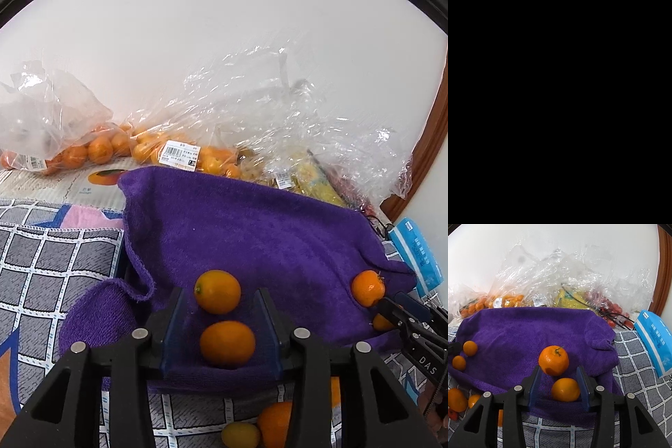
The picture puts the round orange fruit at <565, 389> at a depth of 0.102 m.
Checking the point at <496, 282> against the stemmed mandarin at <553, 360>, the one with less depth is the stemmed mandarin at <553, 360>.
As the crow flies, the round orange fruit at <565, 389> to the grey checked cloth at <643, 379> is 0.145 m.
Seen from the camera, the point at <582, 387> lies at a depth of 0.085 m.
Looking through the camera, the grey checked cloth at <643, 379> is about 0.131 m away.
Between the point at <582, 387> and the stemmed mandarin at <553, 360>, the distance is 0.058 m.
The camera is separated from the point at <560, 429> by 0.093 m.
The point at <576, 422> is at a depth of 0.093 m.
